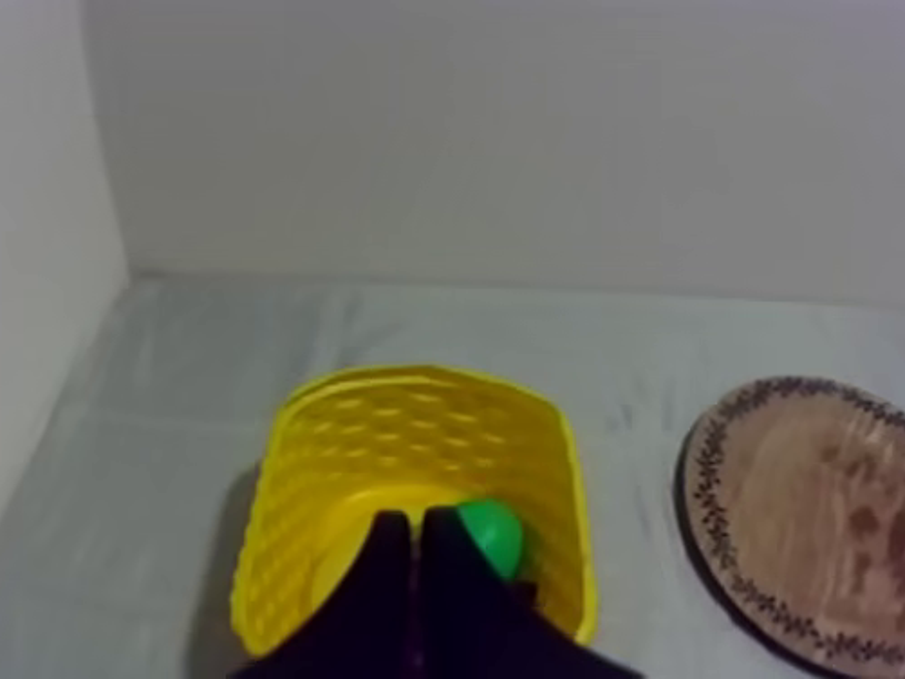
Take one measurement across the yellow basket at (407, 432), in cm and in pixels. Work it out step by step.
Physical size ≈ 18.8 cm
Edges: (249, 514), (585, 501)
Size in pixels = sqrt((585 - 249)^2 + (514 - 501)^2) = 336 px
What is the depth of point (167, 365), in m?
0.615
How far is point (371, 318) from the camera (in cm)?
67.3
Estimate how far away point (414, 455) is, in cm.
48.9
